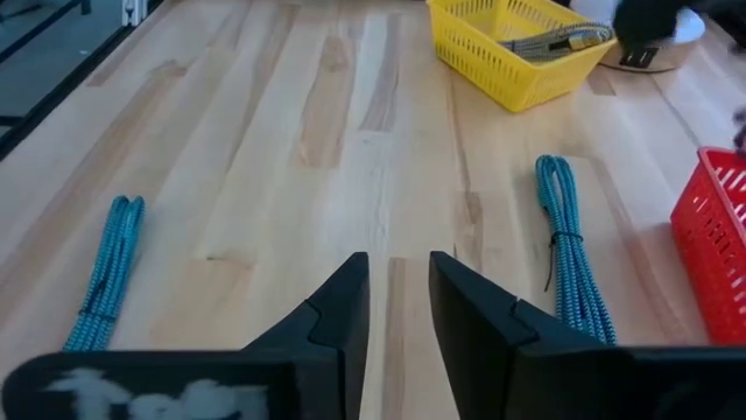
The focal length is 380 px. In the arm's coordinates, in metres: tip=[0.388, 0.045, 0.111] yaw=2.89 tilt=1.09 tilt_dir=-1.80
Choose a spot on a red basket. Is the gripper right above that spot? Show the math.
Red basket: at (708, 216)
Spot straight below the gripper: (397, 395)
Offset right in the image ~ 0.191 m
Offset up in the image ~ 0.091 m
Image right, in the arm's axes = (cos(yaw), sin(yaw)) = (cos(2.89), sin(2.89)) = (-0.969, 0.249)
Image up, in the arm's axes = (-sin(yaw), cos(yaw)) = (-0.249, -0.969)
Move = offset right * image right + offset up * image up = 0.191 * (-0.969, 0.249) + 0.091 * (-0.249, -0.969) = (-0.208, -0.041) m
Goal = tip + move = (0.388, 0.045) + (-0.208, -0.041) = (0.180, 0.004) m
Distance to move = sqrt((-0.208)**2 + (-0.041)**2) = 0.212 m
Lined up (within 0.02 m)? 0.212 >= 0.02, so no
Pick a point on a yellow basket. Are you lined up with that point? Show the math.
Yellow basket: at (467, 34)
Spot straight below the gripper: (397, 395)
Offset right in the image ~ 0.077 m
Offset up in the image ~ 0.295 m
Image right, in the arm's axes = (cos(yaw), sin(yaw)) = (cos(2.89), sin(2.89)) = (-0.969, 0.249)
Image up, in the arm's axes = (-sin(yaw), cos(yaw)) = (-0.249, -0.969)
Move = offset right * image right + offset up * image up = 0.077 * (-0.969, 0.249) + 0.295 * (-0.249, -0.969) = (-0.148, -0.267) m
Goal = tip + move = (0.388, 0.045) + (-0.148, -0.267) = (0.240, -0.222) m
Distance to move = sqrt((-0.148)**2 + (-0.267)**2) = 0.305 m
Lined up (within 0.02 m)? 0.305 >= 0.02, so no
